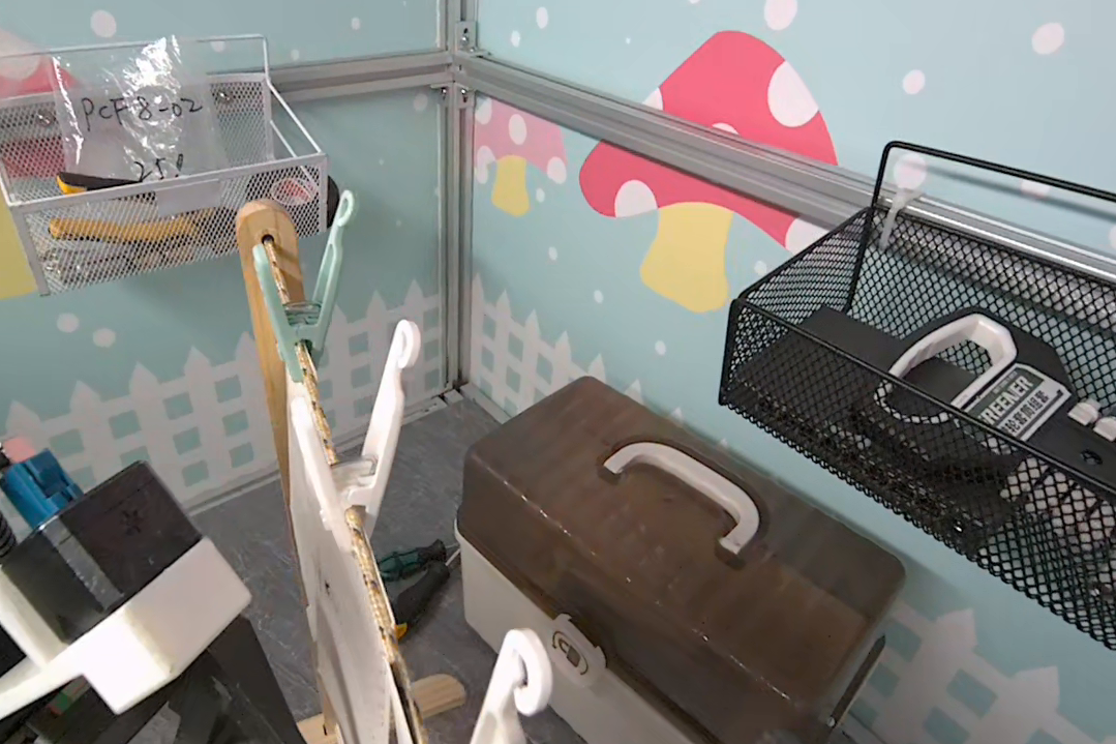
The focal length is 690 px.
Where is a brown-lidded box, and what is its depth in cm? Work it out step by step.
Location: (731, 626)
Endpoints: (473, 447), (856, 689)
Size in pixels = √((856 - 473)² + (689 - 447)²) = 453 px
Physical size ≈ 31.8 cm
Depth = focal length × physical size / size in pixels = 690 × 31.8 / 453 = 48.4 cm
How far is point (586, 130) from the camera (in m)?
0.729
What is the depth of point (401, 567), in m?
0.743
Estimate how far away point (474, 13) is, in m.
0.801
